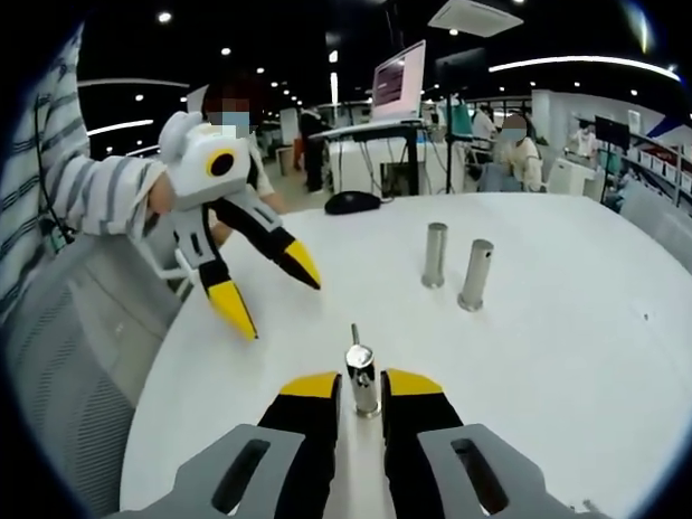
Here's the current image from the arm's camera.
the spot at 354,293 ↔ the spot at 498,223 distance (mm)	304
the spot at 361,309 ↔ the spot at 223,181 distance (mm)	174
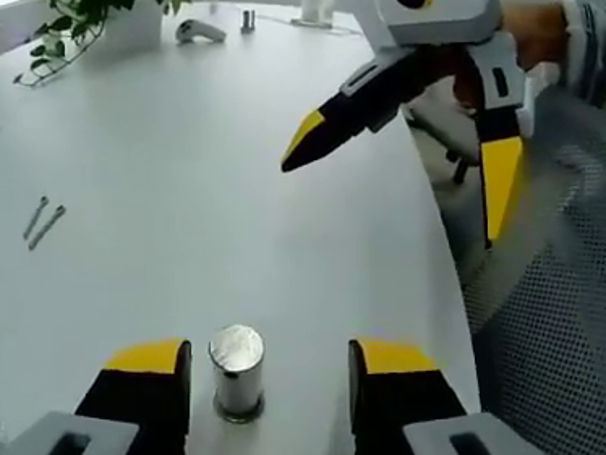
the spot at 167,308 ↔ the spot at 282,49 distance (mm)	691
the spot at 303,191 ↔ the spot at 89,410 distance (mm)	256
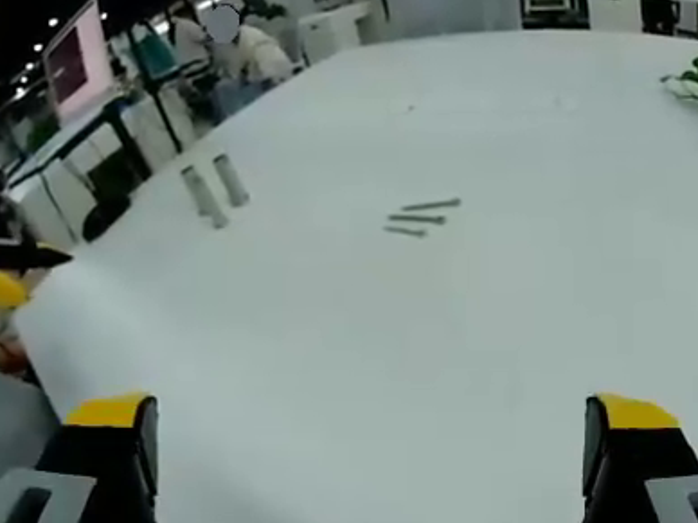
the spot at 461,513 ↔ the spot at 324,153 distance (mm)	448
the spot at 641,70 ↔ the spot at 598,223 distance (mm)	474
